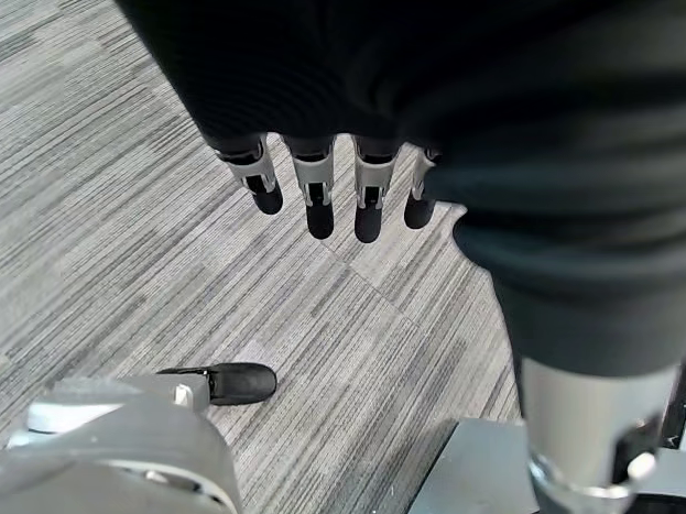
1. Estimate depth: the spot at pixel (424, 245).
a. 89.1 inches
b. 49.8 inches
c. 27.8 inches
c
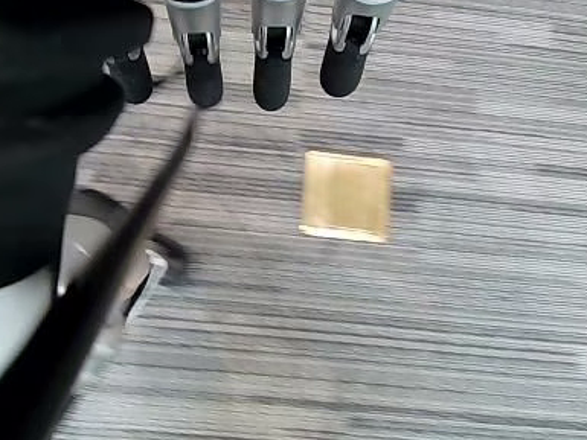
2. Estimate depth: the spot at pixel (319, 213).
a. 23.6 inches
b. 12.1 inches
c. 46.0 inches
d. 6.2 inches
a
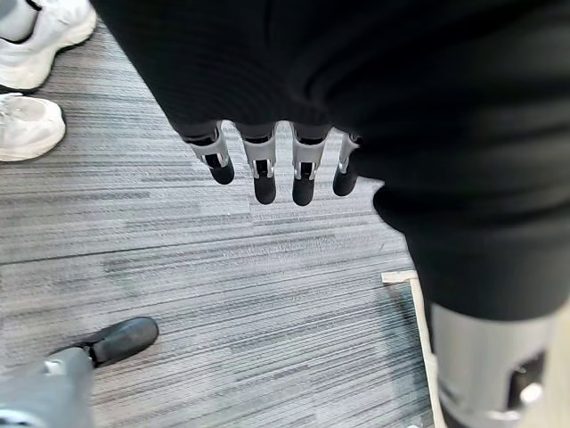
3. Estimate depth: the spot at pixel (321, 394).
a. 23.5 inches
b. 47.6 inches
a
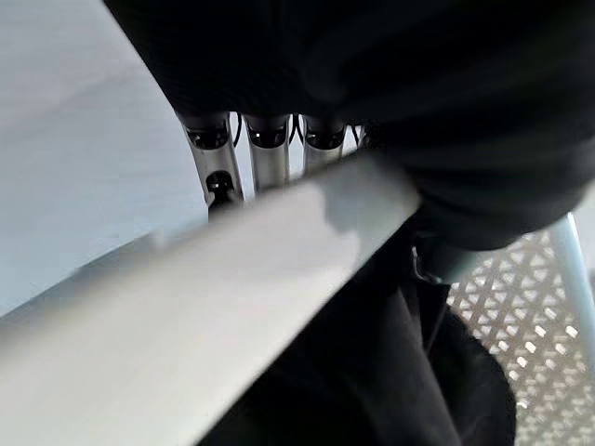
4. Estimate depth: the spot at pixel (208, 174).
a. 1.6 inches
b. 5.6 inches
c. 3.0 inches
b
